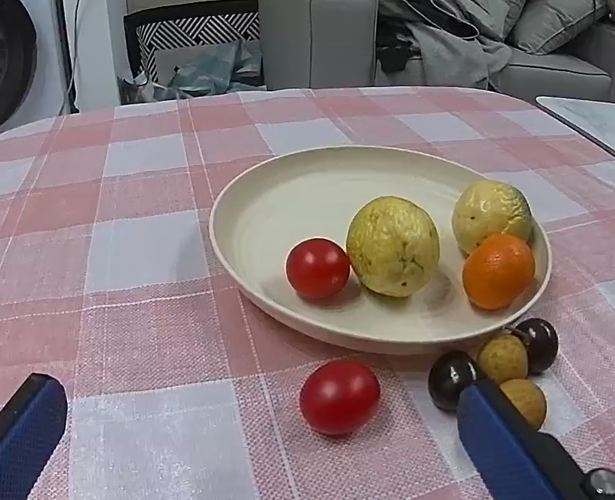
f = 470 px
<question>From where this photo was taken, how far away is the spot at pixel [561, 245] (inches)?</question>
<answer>11.7 in</answer>
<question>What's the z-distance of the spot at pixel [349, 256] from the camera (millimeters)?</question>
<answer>234 mm</answer>
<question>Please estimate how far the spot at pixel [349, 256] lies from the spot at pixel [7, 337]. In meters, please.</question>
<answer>0.185 m</answer>
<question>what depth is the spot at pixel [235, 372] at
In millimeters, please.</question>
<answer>205 mm</answer>
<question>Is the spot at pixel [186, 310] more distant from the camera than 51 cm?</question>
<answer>no</answer>
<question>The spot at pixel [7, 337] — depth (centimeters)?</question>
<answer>20.8 cm</answer>
